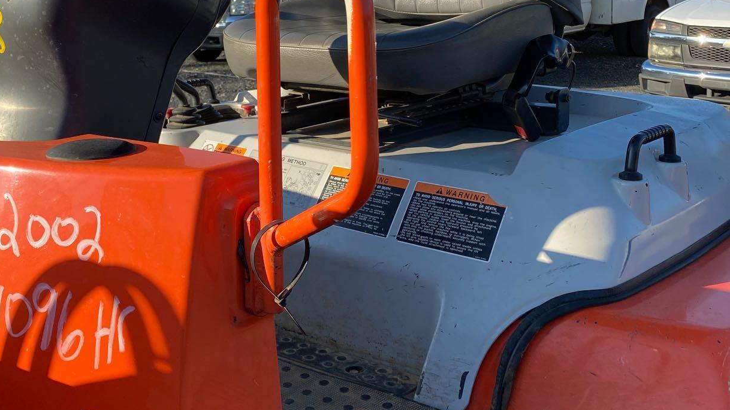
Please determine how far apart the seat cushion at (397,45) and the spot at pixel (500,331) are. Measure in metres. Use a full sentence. The direct distance between the seat cushion at (397,45) and the spot at pixel (500,331) works out to 0.42 m.
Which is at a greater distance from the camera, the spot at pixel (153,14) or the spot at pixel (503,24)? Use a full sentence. Of the spot at pixel (153,14) and the spot at pixel (503,24), the more remote from the camera is the spot at pixel (503,24).
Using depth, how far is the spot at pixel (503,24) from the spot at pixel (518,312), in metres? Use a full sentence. Between the spot at pixel (503,24) and the spot at pixel (518,312), the distance is 0.46 m.
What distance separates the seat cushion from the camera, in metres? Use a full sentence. The depth at the seat cushion is 1.75 m.
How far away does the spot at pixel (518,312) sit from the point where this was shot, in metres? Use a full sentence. The depth of the spot at pixel (518,312) is 1.56 m.
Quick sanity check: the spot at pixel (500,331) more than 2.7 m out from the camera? No.
